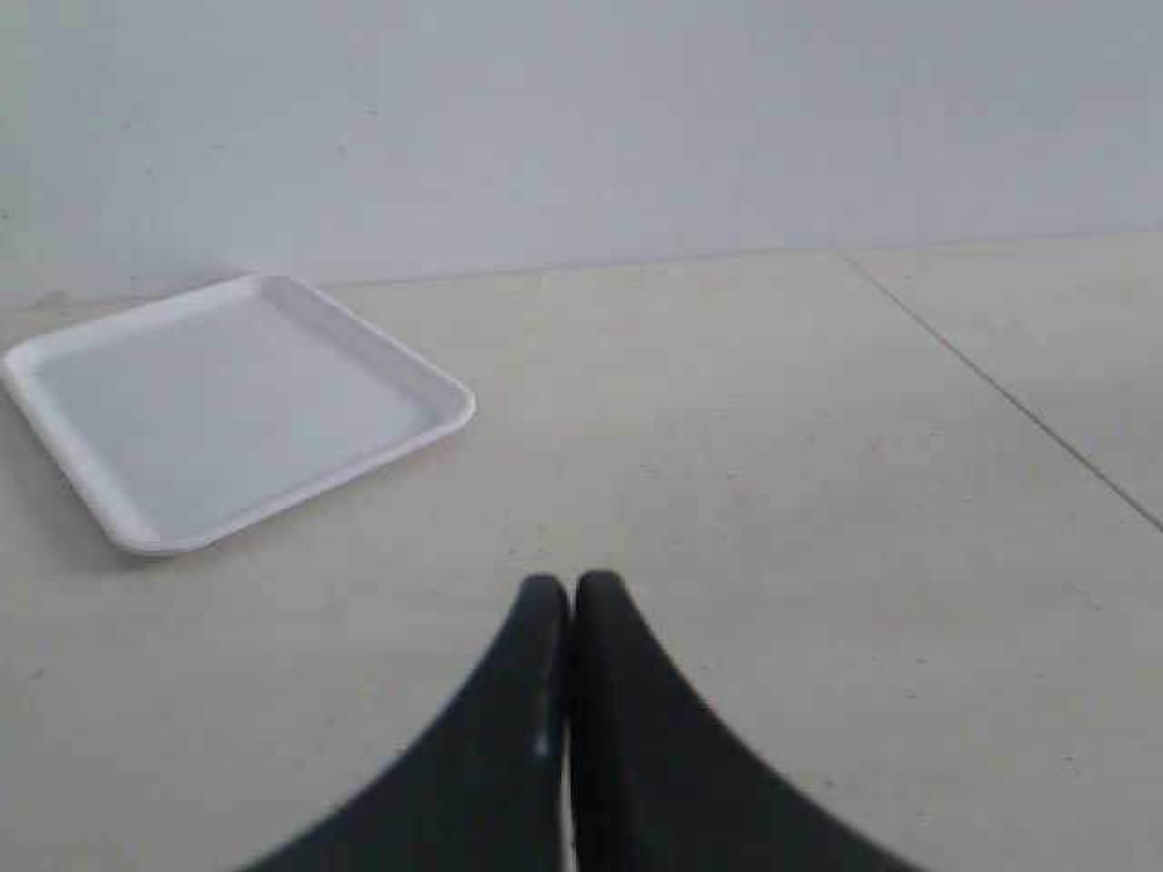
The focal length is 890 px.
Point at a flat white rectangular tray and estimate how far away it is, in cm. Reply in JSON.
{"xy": [220, 407], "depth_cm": 51.7}
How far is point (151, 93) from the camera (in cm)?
57.4
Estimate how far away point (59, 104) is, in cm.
56.8
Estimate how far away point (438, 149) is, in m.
0.63
